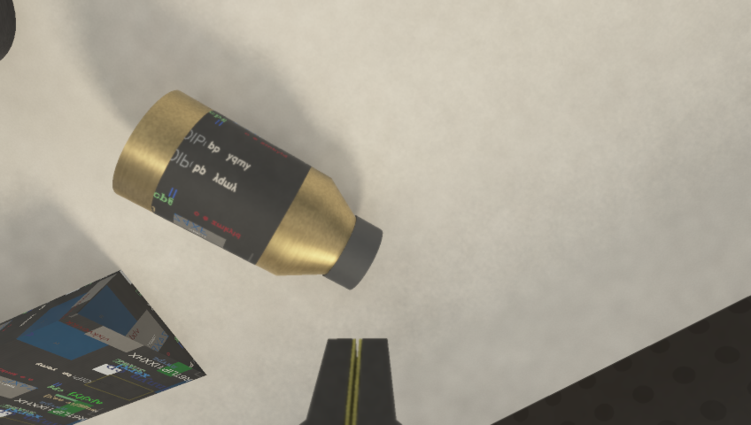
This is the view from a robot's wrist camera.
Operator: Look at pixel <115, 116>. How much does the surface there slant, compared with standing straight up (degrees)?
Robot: 90 deg
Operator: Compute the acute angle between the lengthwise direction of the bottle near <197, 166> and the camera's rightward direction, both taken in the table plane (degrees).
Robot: 32 deg
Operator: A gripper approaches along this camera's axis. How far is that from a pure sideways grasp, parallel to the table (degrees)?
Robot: 66 deg
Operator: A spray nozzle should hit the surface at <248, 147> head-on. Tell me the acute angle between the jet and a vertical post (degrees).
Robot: 71 deg
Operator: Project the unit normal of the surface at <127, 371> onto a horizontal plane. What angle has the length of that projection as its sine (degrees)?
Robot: 25 deg
